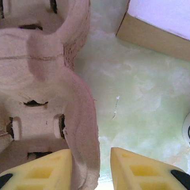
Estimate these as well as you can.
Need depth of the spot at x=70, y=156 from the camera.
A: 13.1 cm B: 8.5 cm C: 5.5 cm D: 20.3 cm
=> B: 8.5 cm
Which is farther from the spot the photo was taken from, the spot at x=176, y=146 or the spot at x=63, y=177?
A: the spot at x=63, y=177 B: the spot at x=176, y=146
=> B: the spot at x=176, y=146
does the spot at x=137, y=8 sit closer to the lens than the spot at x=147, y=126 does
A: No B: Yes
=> B: Yes
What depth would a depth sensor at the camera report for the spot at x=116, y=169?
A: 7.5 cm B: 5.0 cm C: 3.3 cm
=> A: 7.5 cm
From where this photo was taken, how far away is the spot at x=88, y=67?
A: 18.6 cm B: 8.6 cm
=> A: 18.6 cm
